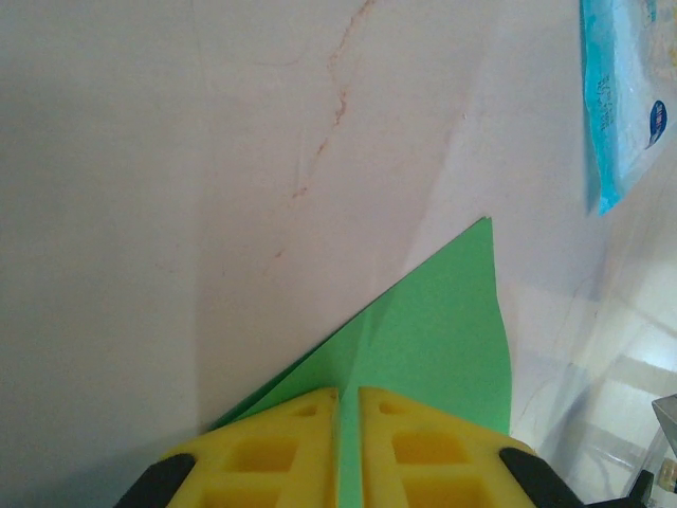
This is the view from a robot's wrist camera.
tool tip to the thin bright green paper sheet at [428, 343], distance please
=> about 1.3 in
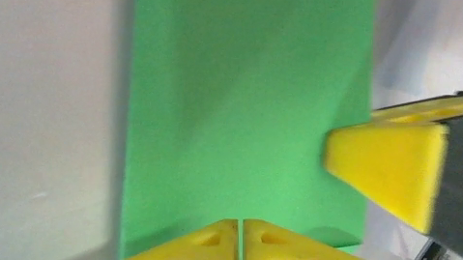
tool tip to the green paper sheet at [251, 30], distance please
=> about 2.1 in
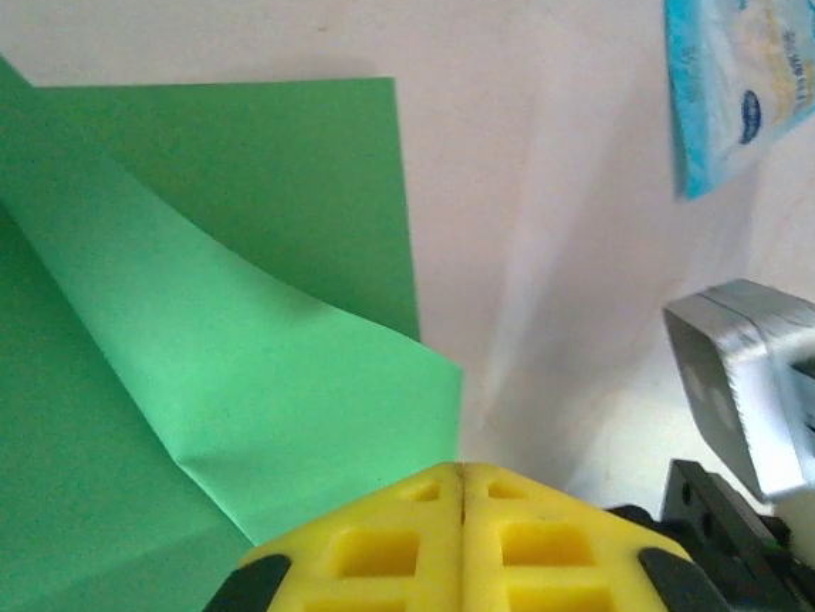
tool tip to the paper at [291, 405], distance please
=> about 1.5 in
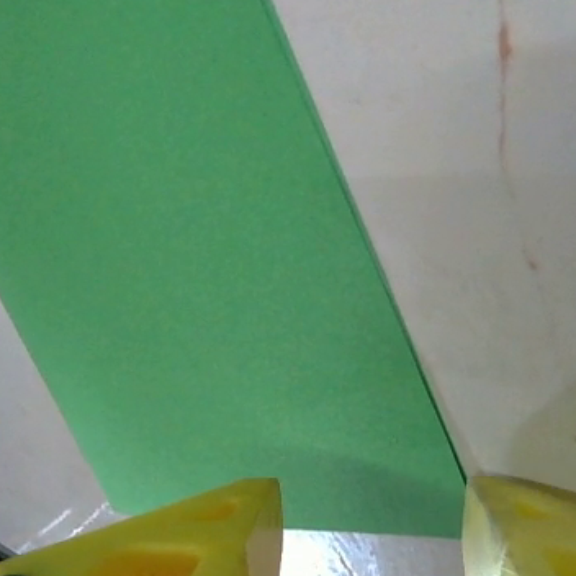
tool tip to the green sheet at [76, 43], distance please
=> about 3.2 in
